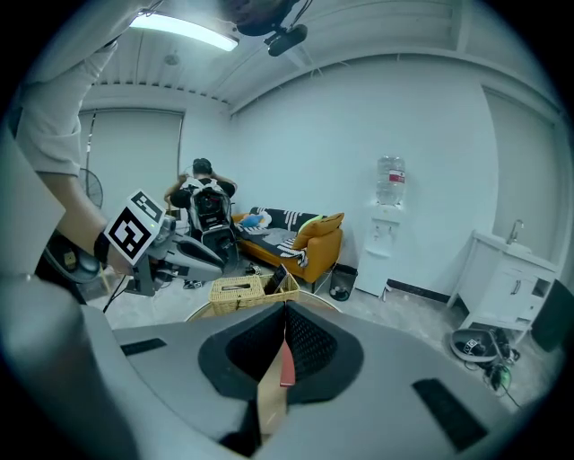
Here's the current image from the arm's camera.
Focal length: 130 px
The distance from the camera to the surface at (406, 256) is 3.7 feet.
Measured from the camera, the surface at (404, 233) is 3.6 feet away.
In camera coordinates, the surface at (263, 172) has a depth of 6.7 feet.
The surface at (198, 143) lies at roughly 6.5 feet from the camera.
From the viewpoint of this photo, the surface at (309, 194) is 5.5 feet away.
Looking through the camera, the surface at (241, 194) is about 8.2 feet away.
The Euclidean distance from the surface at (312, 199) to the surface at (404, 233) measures 3.6 feet.
